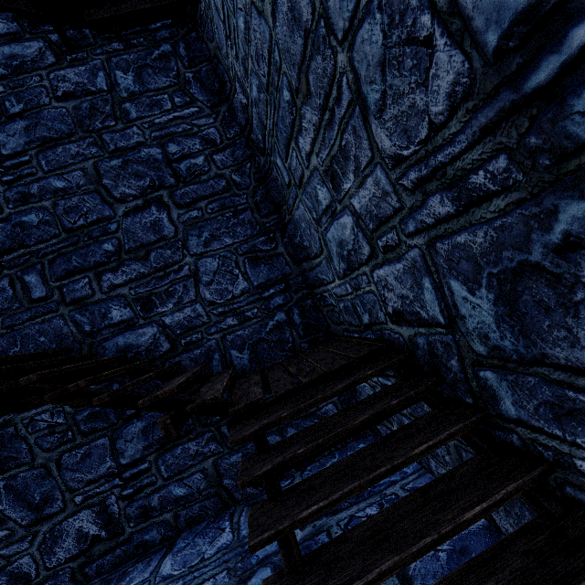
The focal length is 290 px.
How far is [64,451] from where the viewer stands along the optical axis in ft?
13.8

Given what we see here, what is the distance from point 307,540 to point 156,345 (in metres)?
3.25

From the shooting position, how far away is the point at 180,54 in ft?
16.8

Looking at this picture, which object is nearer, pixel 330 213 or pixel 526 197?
pixel 526 197

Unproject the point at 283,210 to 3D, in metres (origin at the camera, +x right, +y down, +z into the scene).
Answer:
(-0.14, -1.33, 4.76)

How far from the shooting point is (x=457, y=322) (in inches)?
74.7

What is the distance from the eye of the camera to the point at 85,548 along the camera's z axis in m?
4.11

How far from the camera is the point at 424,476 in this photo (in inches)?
134

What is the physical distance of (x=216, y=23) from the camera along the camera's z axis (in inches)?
171

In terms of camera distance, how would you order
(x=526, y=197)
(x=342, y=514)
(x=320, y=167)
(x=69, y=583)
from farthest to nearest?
(x=69, y=583) → (x=342, y=514) → (x=320, y=167) → (x=526, y=197)

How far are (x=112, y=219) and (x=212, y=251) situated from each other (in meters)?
1.63

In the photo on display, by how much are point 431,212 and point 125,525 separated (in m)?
5.58

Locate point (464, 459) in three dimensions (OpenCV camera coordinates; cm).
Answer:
(148, 143, 251)

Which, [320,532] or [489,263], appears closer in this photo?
[489,263]

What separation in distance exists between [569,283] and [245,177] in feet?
15.5

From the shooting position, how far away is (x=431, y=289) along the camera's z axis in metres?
2.01

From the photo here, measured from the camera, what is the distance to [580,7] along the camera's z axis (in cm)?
85

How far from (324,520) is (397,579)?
113 cm

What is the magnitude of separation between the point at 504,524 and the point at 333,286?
2.81 m

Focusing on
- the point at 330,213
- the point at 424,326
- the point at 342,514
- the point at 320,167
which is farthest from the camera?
the point at 342,514

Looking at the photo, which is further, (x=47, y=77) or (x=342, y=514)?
(x=47, y=77)

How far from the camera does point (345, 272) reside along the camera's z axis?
134 inches

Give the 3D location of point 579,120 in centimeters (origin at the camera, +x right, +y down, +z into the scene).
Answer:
(93, -56, 95)
